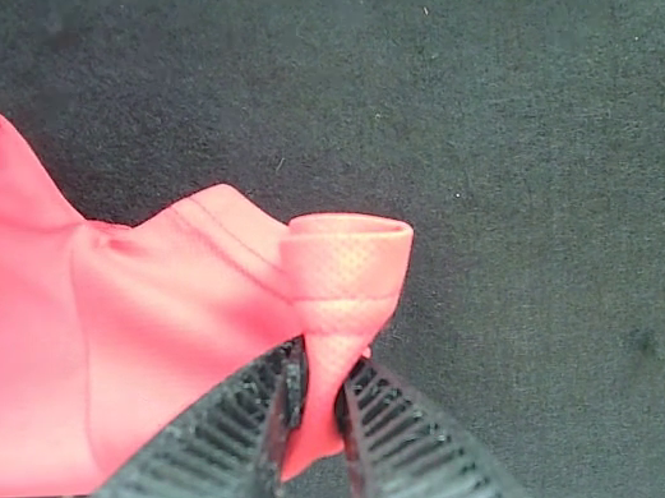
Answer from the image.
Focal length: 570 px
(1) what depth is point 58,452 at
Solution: Roughly 168 mm.
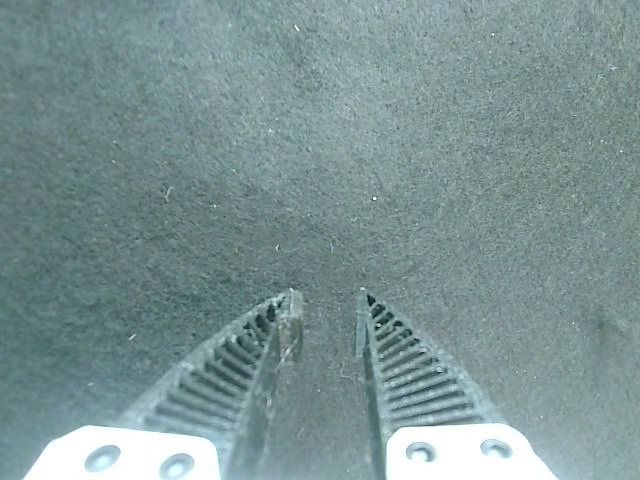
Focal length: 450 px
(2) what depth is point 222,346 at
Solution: Roughly 104 mm.
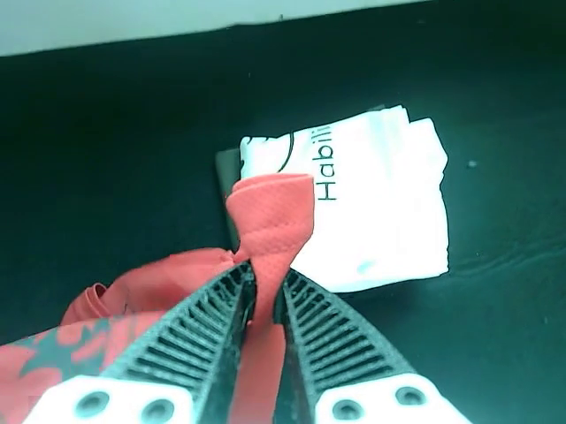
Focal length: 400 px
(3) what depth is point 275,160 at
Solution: Roughly 342 mm.
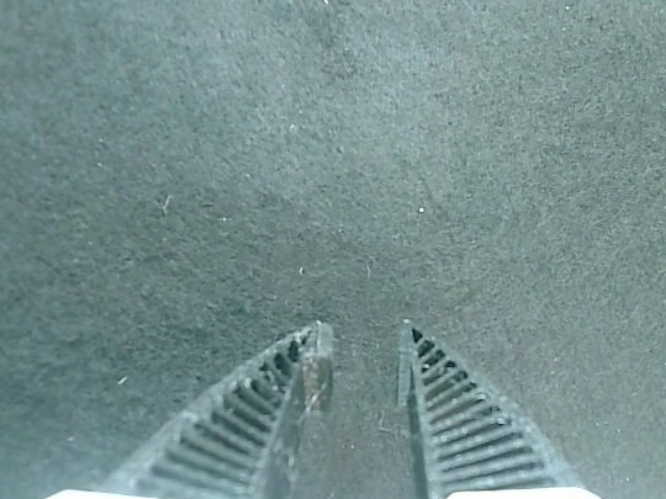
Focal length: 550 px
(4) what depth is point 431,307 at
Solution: Roughly 144 mm.
